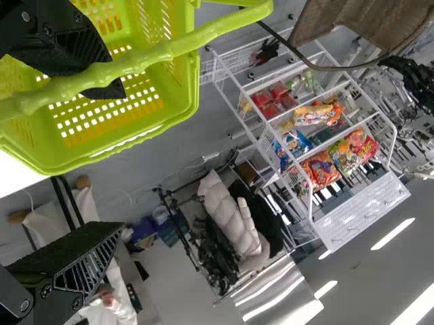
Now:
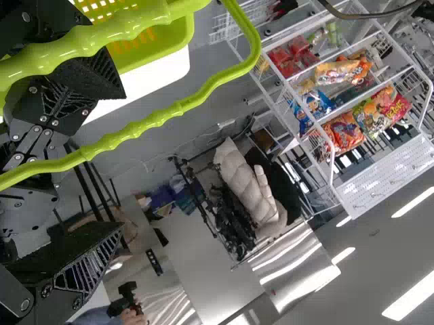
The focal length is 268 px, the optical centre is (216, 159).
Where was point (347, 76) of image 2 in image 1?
[322, 118]
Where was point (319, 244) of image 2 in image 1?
[302, 278]
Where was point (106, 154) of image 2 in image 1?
[92, 185]
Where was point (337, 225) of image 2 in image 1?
[319, 258]
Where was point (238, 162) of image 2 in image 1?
[222, 195]
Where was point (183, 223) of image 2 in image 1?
[165, 256]
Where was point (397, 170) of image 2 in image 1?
[370, 206]
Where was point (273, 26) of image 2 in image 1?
[256, 71]
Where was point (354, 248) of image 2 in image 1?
[336, 282]
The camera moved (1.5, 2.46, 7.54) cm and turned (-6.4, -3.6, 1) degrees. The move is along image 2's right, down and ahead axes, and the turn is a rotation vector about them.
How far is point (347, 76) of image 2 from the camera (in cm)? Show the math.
Same point in image 1: (322, 118)
Lens distortion: small
Without the rotation = (322, 118) rotated by (6.4, 3.6, -1) degrees = (344, 83)
Disparity in y = 83 - 76 = 7 px, too small to triangulate
Estimated depth ~ 157.3 cm
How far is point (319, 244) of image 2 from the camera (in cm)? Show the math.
Same point in image 1: (302, 278)
Lens distortion: small
Without the rotation = (302, 278) rotated by (6.4, 3.6, -1) degrees = (319, 244)
Disparity in x = 319 - 319 = 0 px, too small to triangulate
Estimated depth ~ 369.5 cm
